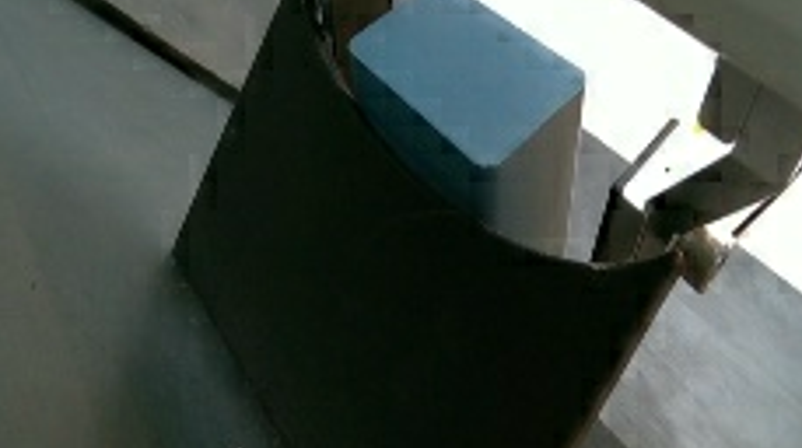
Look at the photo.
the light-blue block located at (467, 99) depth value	4.6 inches.
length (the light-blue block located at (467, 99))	2.2 inches.
